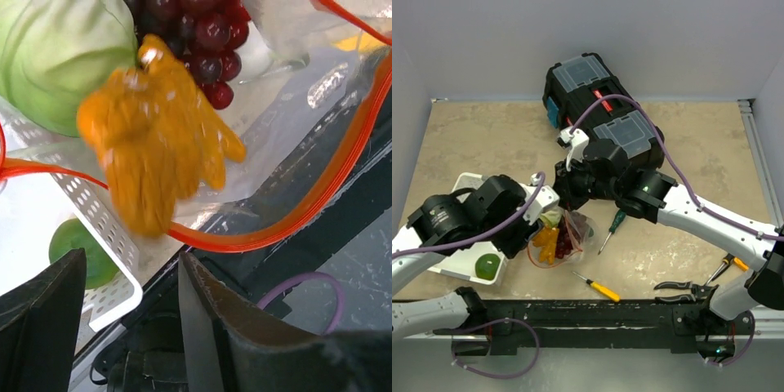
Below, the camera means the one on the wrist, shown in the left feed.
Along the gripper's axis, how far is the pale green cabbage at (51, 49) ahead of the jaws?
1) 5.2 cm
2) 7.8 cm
2) 7.8 cm

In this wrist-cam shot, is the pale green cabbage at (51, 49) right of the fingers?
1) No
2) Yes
1) No

